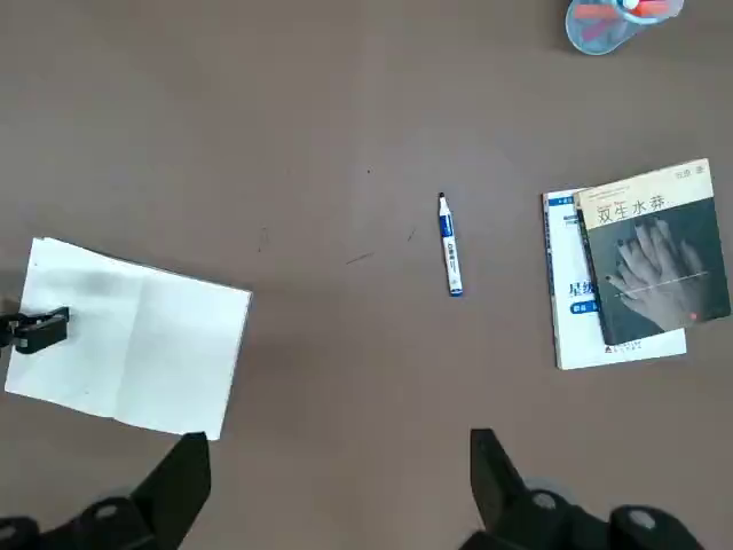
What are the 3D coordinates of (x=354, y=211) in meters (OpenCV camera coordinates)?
(-0.018, -0.086, 0.582)

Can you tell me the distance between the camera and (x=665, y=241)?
0.568 meters

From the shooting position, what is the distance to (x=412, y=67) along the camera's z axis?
1.861 ft

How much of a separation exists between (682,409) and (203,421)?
66.1cm

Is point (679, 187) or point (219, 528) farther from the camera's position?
point (219, 528)

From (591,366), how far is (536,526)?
0.586 meters

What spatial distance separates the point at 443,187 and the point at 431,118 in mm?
90

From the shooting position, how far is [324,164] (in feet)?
1.889

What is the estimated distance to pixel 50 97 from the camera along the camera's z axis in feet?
1.837

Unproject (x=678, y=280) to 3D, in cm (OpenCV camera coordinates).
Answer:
(40.5, 0.4, 57.3)

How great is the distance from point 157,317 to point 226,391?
0.132 metres

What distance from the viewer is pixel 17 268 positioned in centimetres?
57.8

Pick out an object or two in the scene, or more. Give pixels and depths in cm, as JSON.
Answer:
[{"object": "hand-picture book", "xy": [659, 265], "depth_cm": 57.1}, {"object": "white-and-blue book", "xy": [574, 300], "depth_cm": 59.1}]

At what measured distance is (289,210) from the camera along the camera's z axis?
58.0cm

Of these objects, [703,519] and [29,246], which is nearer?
[29,246]

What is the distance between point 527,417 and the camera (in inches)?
24.11

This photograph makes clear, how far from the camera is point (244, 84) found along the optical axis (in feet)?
1.851
